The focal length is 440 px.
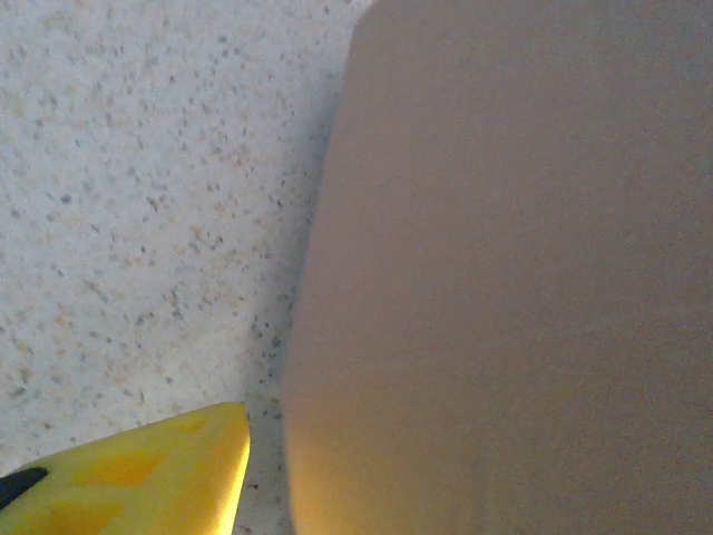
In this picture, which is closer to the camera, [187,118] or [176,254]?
[176,254]

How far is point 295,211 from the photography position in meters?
0.186

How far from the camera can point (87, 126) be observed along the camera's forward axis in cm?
16.6

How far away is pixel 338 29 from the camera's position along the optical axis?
245mm

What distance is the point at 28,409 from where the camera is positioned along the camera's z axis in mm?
125

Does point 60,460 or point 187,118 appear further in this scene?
point 187,118

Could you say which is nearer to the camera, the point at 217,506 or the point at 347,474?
the point at 217,506

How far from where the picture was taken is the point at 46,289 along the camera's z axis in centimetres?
13.9

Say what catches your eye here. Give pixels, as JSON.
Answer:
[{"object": "broad box panel", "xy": [501, 268]}]

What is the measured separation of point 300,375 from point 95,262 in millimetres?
81

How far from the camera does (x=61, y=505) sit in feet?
0.189

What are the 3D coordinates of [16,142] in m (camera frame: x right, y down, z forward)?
(-0.122, -0.045, 0.154)

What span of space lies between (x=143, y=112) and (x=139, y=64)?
2.6cm

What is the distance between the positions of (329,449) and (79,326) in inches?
3.51

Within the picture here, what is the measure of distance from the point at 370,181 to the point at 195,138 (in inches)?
3.01

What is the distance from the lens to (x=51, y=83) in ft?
0.551

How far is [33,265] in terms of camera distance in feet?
0.460

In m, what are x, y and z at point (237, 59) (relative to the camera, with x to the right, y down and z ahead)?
(-0.057, -0.100, 0.209)
